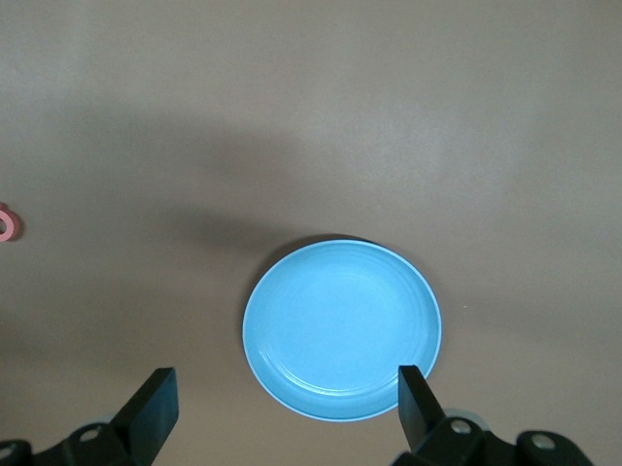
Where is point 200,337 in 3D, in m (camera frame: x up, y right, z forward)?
(-0.110, -0.120, 0.401)

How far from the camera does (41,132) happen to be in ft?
1.171

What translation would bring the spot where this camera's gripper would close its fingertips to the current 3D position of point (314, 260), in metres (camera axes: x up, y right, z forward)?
(0.034, 0.012, 0.209)

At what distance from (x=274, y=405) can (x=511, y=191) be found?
1.105ft

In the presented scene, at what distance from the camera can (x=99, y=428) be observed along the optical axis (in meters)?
0.106

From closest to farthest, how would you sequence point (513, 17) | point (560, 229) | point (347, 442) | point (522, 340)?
point (513, 17), point (560, 229), point (522, 340), point (347, 442)

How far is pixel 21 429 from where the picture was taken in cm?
42.4

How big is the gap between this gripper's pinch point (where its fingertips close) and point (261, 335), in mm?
231

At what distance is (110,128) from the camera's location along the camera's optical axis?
356 millimetres

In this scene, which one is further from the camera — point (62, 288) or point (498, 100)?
point (62, 288)

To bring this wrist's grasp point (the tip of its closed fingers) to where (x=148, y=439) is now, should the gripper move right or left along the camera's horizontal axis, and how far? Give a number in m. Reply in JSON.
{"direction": "left", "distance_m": 0.043}

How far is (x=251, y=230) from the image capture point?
376mm

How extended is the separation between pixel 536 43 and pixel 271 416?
0.461m

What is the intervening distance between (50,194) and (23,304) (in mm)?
124

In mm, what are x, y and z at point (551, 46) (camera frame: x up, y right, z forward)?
(172, 218, 340)

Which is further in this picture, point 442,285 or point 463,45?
point 442,285

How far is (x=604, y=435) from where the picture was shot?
0.424 m

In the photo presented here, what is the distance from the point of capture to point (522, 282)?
1.270ft

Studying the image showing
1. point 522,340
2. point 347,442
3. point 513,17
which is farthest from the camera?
point 347,442

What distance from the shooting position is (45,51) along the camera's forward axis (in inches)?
13.47

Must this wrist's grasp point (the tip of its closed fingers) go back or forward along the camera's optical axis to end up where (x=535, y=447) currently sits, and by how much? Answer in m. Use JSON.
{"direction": "back", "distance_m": 0.070}

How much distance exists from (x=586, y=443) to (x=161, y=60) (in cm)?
60.8

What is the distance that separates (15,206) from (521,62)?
507 mm

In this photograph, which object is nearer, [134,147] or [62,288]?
[134,147]

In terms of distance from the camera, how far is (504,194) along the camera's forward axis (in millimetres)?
369

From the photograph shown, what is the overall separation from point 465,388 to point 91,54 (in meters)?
0.506

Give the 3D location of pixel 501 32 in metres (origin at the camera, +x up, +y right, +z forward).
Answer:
(0.184, 0.170, 0.338)
